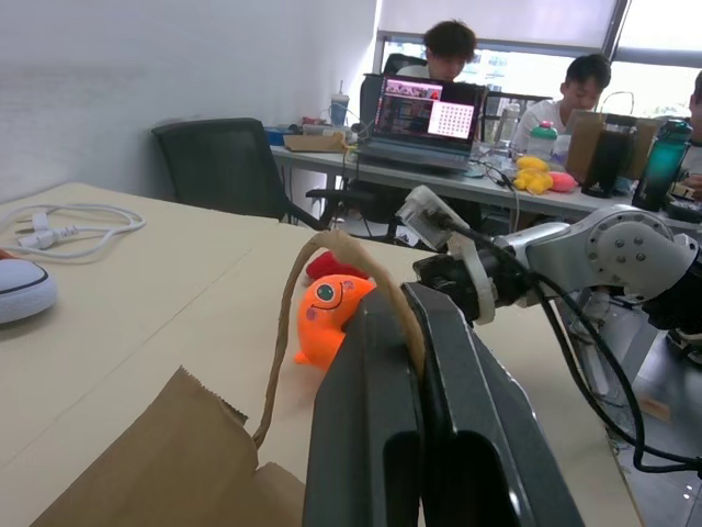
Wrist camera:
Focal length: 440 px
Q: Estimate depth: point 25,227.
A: 59.4 centimeters.
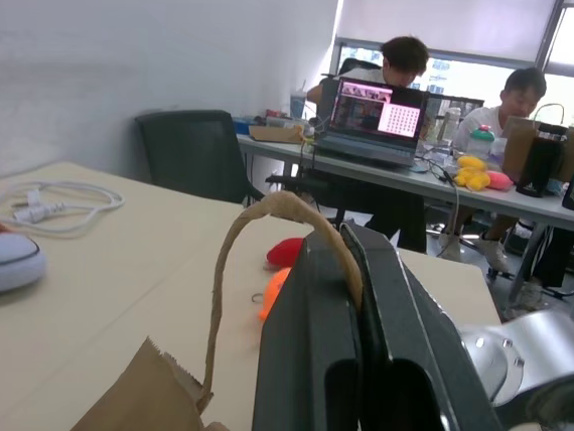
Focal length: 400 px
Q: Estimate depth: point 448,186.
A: 107.5 centimeters.
